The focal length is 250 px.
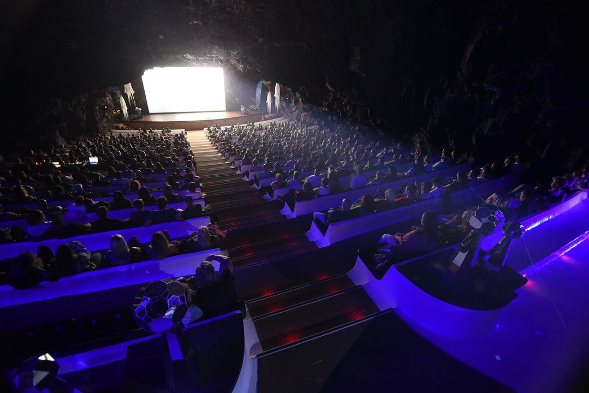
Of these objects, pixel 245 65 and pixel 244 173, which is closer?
pixel 244 173

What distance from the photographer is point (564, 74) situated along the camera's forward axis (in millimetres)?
8781

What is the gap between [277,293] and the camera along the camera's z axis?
166 inches

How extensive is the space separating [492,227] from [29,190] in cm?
1081

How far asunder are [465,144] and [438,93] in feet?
9.78

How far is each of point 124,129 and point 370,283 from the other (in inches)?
1005

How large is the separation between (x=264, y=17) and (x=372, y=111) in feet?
26.4

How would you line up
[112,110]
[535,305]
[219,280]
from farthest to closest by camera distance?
1. [112,110]
2. [535,305]
3. [219,280]

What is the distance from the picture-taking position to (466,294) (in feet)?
11.7

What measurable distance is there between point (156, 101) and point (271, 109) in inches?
485

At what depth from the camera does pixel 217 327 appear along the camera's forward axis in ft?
9.34

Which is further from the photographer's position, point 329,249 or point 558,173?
point 558,173

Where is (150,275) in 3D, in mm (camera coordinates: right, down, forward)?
(-2313, 1266, 3973)

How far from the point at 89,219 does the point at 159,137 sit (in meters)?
11.8

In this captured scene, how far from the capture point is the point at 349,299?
4.08m

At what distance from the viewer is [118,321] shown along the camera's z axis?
2.90 m

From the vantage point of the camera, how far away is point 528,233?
5.51 metres

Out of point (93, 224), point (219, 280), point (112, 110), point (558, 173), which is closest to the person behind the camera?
point (219, 280)

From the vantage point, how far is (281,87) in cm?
2558

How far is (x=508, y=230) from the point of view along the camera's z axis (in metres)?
3.49

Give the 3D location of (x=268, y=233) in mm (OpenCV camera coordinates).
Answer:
(-616, 898, 5945)

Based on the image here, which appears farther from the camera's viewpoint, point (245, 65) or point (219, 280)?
point (245, 65)

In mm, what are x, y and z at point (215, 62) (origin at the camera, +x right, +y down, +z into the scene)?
(-8129, -13763, 25422)
